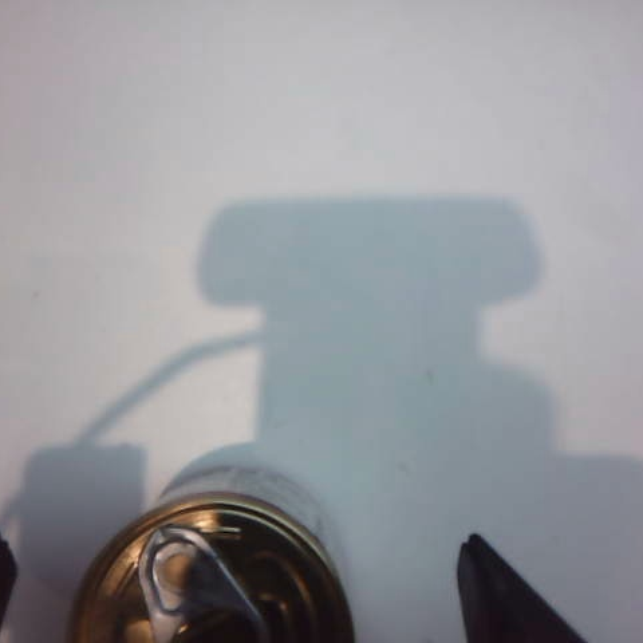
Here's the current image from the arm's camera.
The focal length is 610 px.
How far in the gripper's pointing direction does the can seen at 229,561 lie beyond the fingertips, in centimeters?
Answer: 1.2 centimeters
